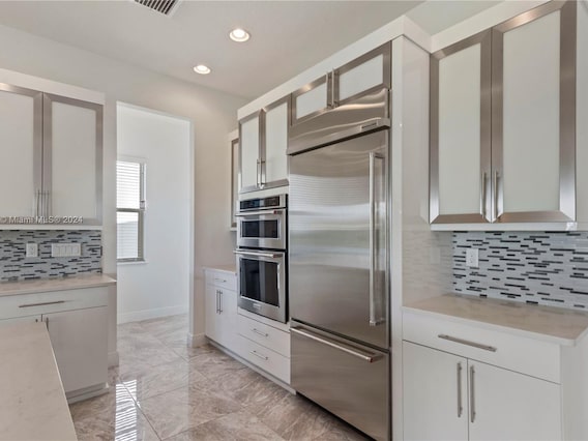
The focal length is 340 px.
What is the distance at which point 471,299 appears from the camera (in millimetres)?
2067

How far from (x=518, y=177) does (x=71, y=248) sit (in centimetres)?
330

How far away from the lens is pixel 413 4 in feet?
8.11

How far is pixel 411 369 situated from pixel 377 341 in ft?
0.72

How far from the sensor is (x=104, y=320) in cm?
256

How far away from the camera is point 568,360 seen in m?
1.46

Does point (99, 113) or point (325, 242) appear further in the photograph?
point (99, 113)

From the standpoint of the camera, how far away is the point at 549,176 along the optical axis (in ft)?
5.47

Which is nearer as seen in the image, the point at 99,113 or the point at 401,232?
the point at 401,232

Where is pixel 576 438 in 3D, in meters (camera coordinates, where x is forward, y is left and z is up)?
(1.54, -1.23, -0.96)

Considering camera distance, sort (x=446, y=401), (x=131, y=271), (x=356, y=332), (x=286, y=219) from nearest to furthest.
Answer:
(x=446, y=401) < (x=356, y=332) < (x=286, y=219) < (x=131, y=271)

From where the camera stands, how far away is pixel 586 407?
1.69 m

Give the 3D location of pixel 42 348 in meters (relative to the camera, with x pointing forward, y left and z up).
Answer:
(1.13, 0.86, -0.44)

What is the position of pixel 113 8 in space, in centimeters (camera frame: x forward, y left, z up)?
(247, 134, 157)

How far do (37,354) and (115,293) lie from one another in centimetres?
219

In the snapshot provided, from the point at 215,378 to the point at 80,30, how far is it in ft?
10.2

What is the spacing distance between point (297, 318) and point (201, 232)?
1767mm

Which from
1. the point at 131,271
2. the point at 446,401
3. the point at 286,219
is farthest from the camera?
the point at 131,271

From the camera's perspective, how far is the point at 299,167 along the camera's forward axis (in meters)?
2.49

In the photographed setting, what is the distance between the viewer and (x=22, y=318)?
2248mm

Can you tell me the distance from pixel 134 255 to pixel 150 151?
1.50 m

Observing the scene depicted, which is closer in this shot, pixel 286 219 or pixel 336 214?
pixel 336 214

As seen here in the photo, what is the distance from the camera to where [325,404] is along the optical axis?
224cm
